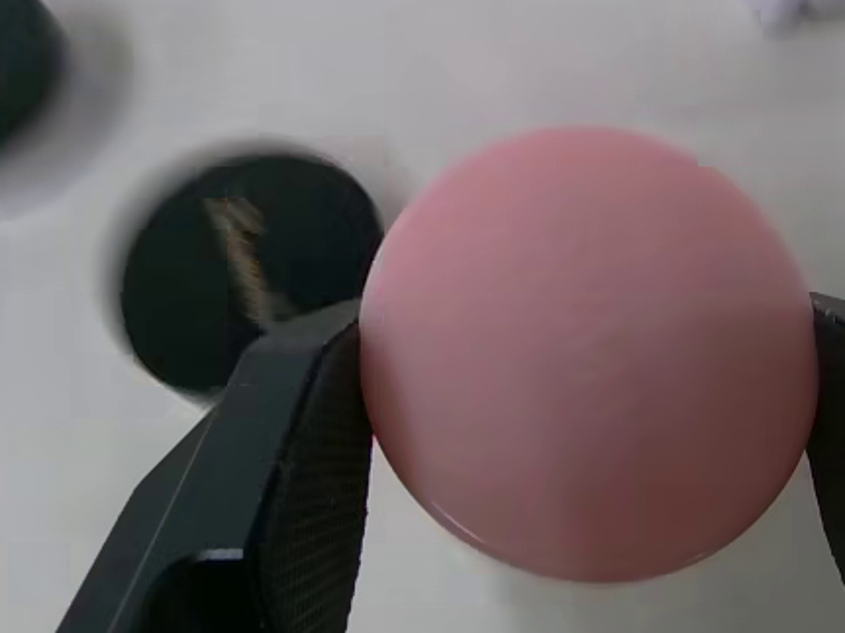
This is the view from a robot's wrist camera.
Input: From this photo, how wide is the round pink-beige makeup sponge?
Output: about 4.9 centimeters
